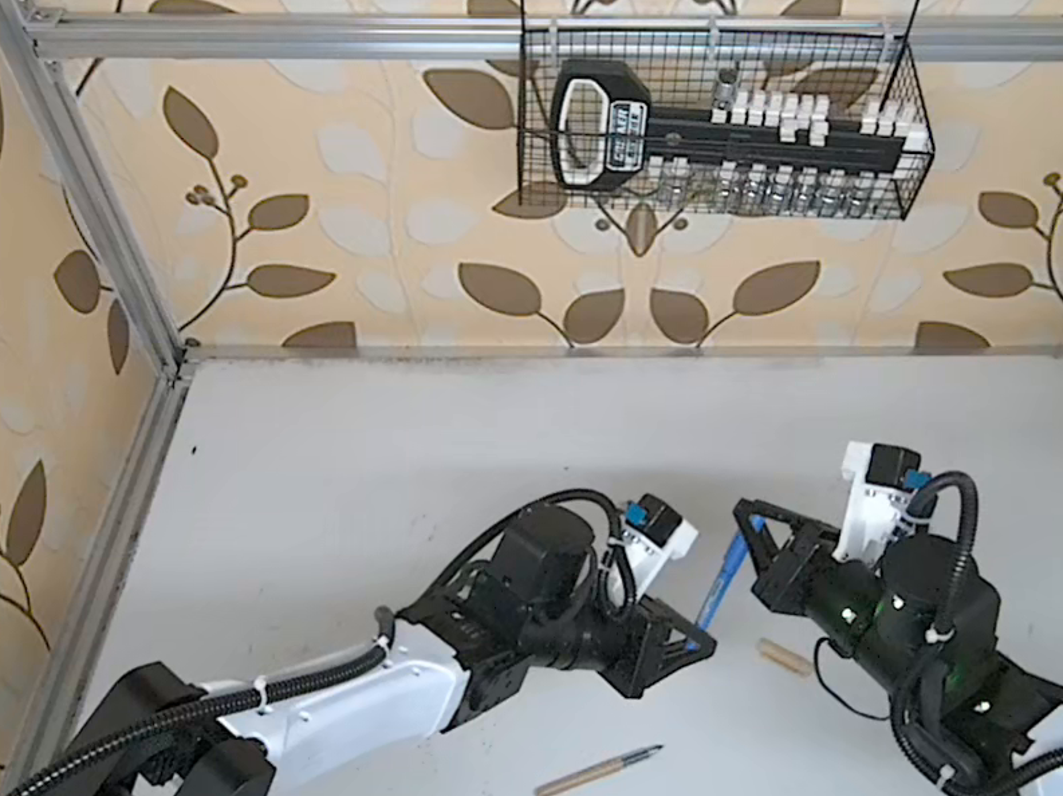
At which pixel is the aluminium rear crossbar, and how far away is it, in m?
(794, 38), 0.916 m
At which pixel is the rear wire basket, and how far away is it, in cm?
(712, 99), 82.2 cm
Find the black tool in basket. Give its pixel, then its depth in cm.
(609, 129), 84.7 cm
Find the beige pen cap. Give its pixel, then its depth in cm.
(799, 665), 95.0 cm
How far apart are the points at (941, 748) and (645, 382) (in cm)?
69.7
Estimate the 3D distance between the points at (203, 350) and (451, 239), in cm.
37.6
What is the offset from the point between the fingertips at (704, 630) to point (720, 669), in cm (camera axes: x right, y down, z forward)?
1.2, 3.0, -1.0
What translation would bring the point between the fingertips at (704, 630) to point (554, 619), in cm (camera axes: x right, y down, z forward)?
-12.2, -3.0, -12.3
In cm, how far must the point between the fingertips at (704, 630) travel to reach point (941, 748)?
24.1
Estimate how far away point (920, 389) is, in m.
1.233
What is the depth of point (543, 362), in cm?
122.3
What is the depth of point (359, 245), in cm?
113.5
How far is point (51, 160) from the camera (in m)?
1.020
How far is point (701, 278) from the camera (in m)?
1.180
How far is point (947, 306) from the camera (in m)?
1.198
